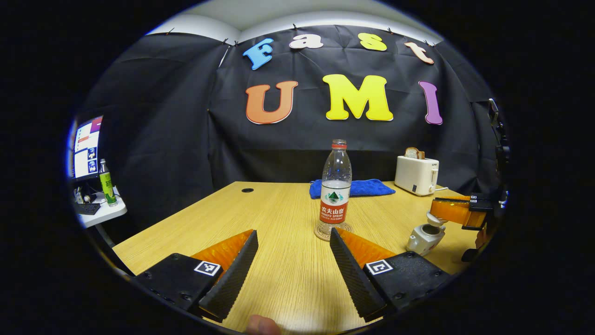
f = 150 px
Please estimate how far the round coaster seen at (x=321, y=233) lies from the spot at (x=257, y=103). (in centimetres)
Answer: roughly 71.2cm
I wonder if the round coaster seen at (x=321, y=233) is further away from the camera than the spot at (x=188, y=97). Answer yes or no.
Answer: no
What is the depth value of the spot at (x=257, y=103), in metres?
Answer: About 0.671m.
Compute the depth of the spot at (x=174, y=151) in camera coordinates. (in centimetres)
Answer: Depth: 53.4cm.
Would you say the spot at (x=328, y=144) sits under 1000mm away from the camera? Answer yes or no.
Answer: yes
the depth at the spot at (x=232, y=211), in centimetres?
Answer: Looks like 39.2cm.
